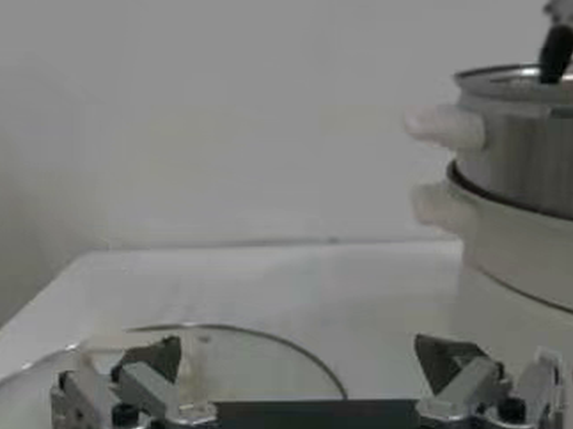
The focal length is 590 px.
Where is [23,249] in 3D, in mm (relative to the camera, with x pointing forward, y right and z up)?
(781, -358, -47)

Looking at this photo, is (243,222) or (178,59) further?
(243,222)

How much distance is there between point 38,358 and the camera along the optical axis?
1.656 feet

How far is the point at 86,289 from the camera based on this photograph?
652 mm

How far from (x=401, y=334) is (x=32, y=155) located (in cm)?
51.6

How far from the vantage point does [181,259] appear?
2.392 feet

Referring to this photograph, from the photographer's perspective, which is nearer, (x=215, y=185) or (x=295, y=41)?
(x=295, y=41)

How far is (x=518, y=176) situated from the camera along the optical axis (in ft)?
1.162

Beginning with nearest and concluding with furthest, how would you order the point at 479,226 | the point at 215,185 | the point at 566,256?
1. the point at 566,256
2. the point at 479,226
3. the point at 215,185

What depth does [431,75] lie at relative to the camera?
69.1 cm

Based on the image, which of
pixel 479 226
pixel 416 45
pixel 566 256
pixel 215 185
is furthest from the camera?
pixel 215 185

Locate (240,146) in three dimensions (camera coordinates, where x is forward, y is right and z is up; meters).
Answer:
(0.728, -0.058, 0.085)

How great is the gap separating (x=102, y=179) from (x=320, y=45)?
323 mm

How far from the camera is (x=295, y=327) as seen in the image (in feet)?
1.780

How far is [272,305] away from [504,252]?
0.269 m

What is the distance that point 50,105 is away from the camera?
0.721 m

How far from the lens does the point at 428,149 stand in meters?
0.718

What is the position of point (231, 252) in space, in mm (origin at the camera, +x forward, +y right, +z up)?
(740, -70, -48)

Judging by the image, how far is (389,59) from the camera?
68.8 centimetres

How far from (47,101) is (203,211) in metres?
0.239

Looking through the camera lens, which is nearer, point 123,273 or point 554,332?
point 554,332

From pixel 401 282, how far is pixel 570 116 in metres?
0.336

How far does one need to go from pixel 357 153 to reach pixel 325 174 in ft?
0.155
